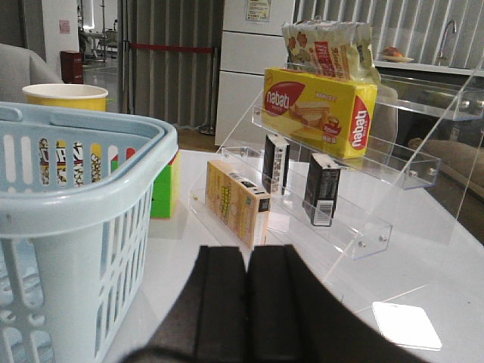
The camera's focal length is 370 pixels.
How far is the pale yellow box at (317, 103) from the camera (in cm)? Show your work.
True span: about 9.3 cm
Edges: (310, 145), (322, 76)
Span in the image = sqrt((322 - 310)^2 + (145 - 76)^2) = 70 px
Depth = focal length * true span / span in the image = 370 * 9.3 / 70 = 49.2 cm
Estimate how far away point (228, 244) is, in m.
0.524
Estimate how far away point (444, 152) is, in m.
0.404
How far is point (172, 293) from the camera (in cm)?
42.3
